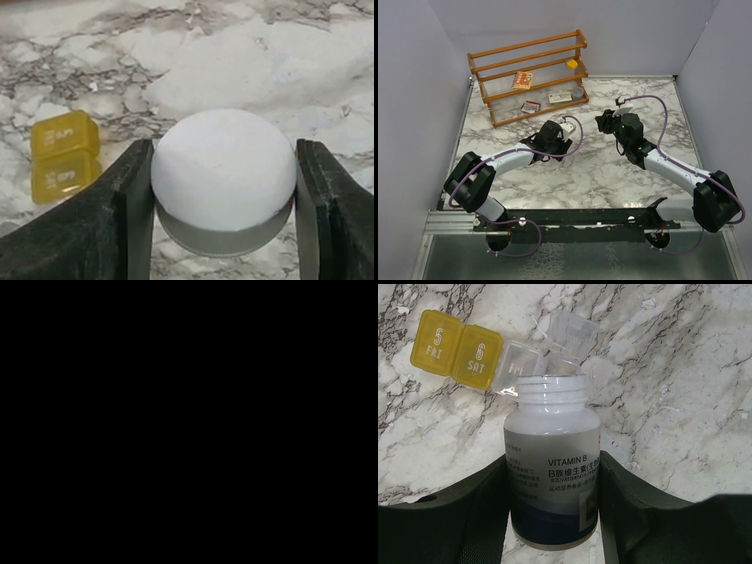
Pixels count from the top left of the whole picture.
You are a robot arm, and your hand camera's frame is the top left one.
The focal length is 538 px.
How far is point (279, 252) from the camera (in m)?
0.314
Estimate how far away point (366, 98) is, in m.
0.346
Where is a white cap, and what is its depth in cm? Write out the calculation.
Pixel: (224, 166)
Opposite edges: (223, 109), (223, 254)
Apparent size = 254 − 109 = 145 px
Actual size ≈ 4.0 cm
Depth = focal length × actual size ÷ apparent size = 538 × 4.0 ÷ 145 = 14.8 cm
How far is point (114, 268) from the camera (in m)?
0.085
